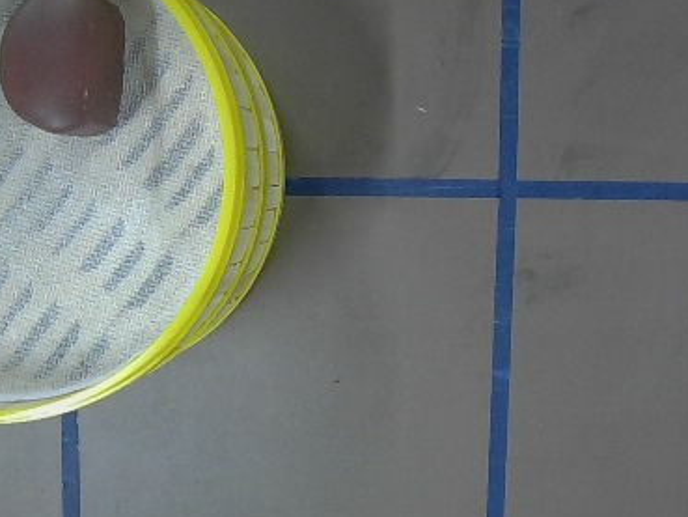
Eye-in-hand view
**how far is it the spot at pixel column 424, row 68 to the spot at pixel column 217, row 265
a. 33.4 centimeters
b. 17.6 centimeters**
b

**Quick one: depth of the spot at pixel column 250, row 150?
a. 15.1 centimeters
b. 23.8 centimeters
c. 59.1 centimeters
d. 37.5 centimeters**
d

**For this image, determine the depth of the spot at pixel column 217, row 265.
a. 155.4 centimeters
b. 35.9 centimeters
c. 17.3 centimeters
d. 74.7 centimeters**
b

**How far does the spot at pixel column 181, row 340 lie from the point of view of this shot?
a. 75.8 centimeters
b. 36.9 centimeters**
b

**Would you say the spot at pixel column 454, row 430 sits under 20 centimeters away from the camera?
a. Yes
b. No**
b

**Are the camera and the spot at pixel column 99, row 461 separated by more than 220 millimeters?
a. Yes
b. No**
a

